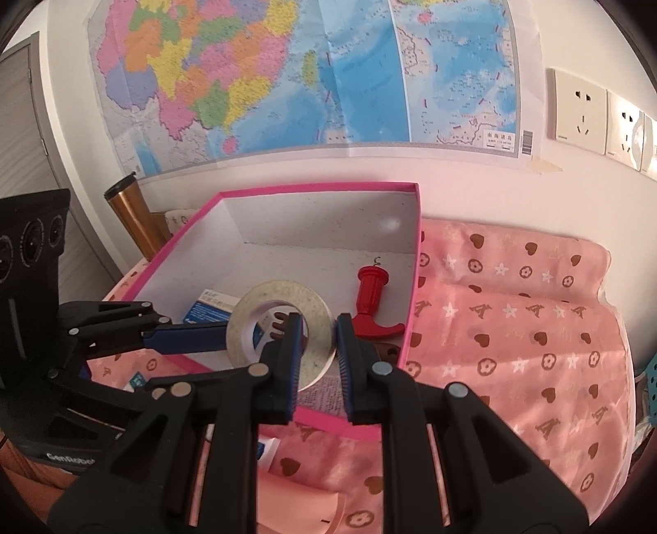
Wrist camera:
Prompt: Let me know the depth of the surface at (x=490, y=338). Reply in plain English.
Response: Somewhere near 213 millimeters.

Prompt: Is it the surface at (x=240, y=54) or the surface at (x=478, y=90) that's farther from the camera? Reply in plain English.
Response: The surface at (x=240, y=54) is deeper.

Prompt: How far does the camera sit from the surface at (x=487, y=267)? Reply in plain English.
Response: 272 millimeters, roughly.

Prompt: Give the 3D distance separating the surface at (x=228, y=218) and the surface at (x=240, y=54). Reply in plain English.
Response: Just about 258 millimeters.

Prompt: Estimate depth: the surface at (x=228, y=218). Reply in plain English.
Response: 390 millimeters or so.

